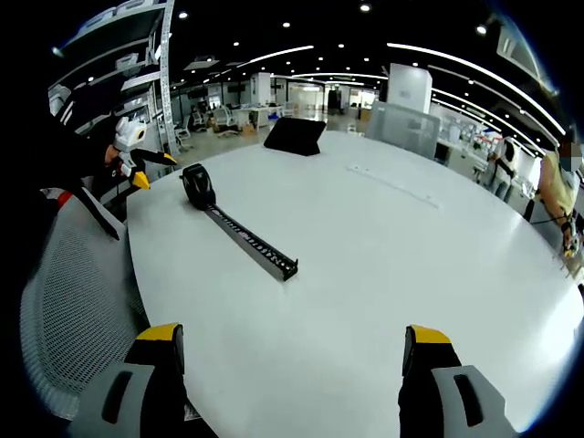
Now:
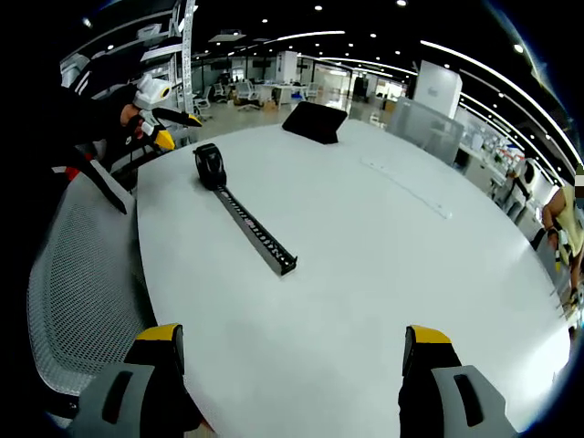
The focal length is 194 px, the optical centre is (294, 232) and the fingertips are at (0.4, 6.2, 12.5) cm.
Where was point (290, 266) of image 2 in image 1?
[291, 270]
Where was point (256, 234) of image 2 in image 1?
[252, 244]
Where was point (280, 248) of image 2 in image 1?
[279, 255]
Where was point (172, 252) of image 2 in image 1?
[168, 271]
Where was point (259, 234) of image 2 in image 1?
[255, 244]
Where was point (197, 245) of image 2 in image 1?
[192, 261]
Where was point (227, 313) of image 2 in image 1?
[230, 324]
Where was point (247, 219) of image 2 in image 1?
[241, 232]
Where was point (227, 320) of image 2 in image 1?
[228, 328]
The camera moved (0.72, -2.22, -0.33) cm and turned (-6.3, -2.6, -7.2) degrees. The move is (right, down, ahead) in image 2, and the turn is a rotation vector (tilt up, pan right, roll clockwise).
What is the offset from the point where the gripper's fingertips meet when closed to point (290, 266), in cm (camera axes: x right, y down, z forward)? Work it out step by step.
Same point in image 1: (291, 270)
Lens distortion: small
Without the rotation = (291, 270) rotated by (6.3, 2.6, 7.2) degrees = (296, 248)
Disparity in y = 248 - 266 = -18 px
Pixels from centre = 248 - 232 = 16 px
Depth = (focal length · move down - pixels from centre · move ahead) / disparity = (194 · (-2.22) - 16 · (-0.33)) / (-18) = (-430.68 - (-5.28)) / (-18) = -425.4 / (-18) = 23.6 cm
Right of the camera = (x - centre x) · depth / focal length = (290 - 294) · 23.6 / 194 = -0.5 cm
Down from the camera = (y - centre y) · depth / focal length = (266 - 232) · 23.6 / 194 = 4.1 cm
From the fingertips = (right, down, depth) - fingertips = (-0.5, 4.1, 23.6) - (0.4, 6.2, 12.5) = (-0.9, -2.1, 11.1) cm
Between the fingers? no
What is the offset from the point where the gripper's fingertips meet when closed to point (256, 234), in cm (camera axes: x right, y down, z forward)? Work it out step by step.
Same point in image 1: (252, 244)
Lens distortion: small
Without the rotation = (252, 244) rotated by (6.3, 2.6, 7.2) degrees = (261, 218)
Disparity in y = 218 - 234 = -16 px
Pixels from centre = 218 - 232 = -14 px
Depth = (focal length · move down - pixels from centre · move ahead) / disparity = (194 · (-2.22) - (-14) · (-0.33)) / (-16) = (-430.68 - 4.62) / (-16) = -435.3 / (-16) = 27.2 cm
Right of the camera = (x - centre x) · depth / focal length = (256 - 294) · 27.2 / 194 = -5.3 cm
Down from the camera = (y - centre y) · depth / focal length = (234 - 232) · 27.2 / 194 = 0.3 cm
From the fingertips = (right, down, depth) - fingertips = (-5.3, 0.3, 27.2) - (0.4, 6.2, 12.5) = (-5.7, -5.9, 14.7) cm
Between the fingers? no
